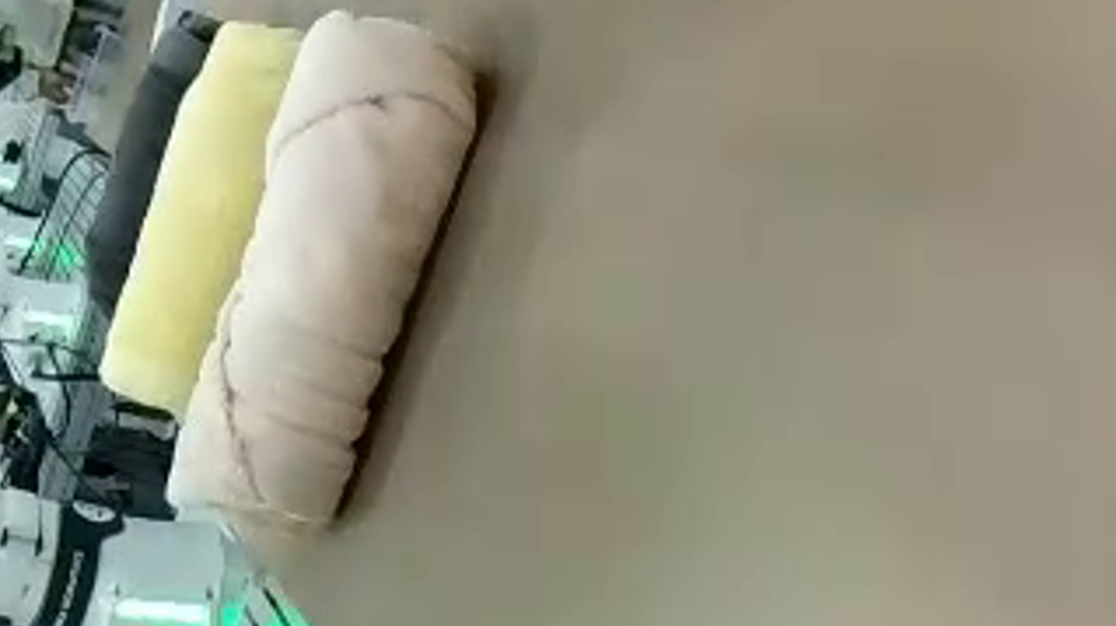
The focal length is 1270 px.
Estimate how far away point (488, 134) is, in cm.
50.0
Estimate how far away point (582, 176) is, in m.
0.43
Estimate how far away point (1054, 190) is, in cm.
24.9
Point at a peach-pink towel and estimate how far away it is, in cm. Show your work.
Pixel: (323, 264)
Opposite edges: (243, 264), (404, 322)
Apparent span = √((404 − 243)² + (322 − 264)²) = 171 px
Physical span ≈ 7.0 cm
Distance from the camera = focal length × physical span ÷ apparent span = 1270 × 7.0 ÷ 171 = 52.0 cm
